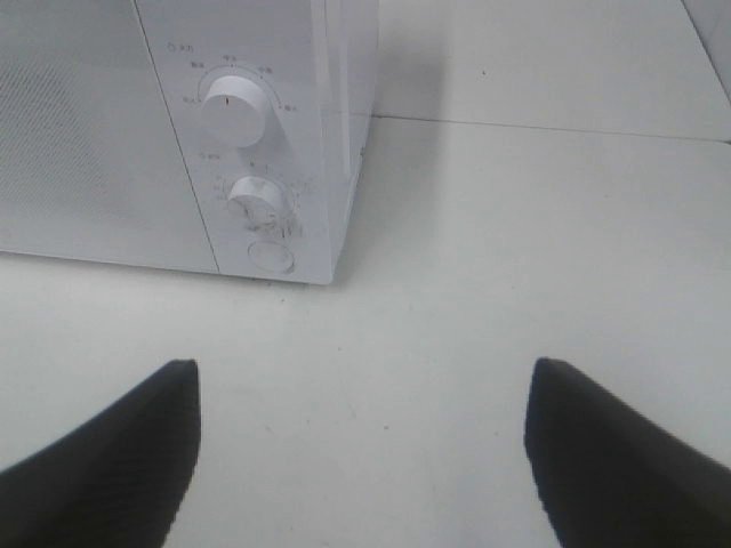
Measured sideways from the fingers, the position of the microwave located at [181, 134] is 4.3 in left.
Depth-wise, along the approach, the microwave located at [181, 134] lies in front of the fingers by 10.2 in.
